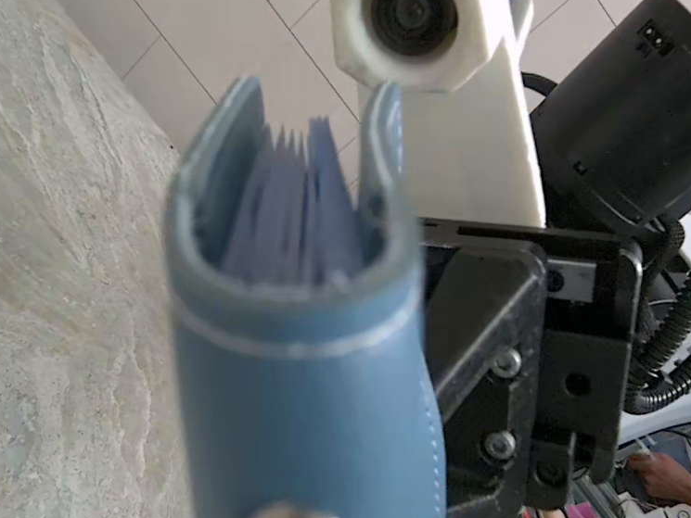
Is the camera more than 0.3 m away from the point at <20, 221>? (yes/no)
Yes.

Distance of the point at <470, 369> from the lens? (Unit: m) Reply in plain English.
Around 0.138 m.

How far does the camera sit from the point at <635, 284>? (Unit: m) Reply in plain English.
I'd estimate 0.164 m.

Estimate depth: the point at <615, 129>. (Unit: m) Reply in plain English.
It's 0.210 m away.

Which is further off, the point at <115, 320> or the point at <672, 214>? Reply in plain English.
The point at <115, 320>, by depth.

If I'm looking through this camera, how far away is the point at <140, 78>? (Unit: m) Reply in plain English.
It's roughly 0.759 m from the lens.

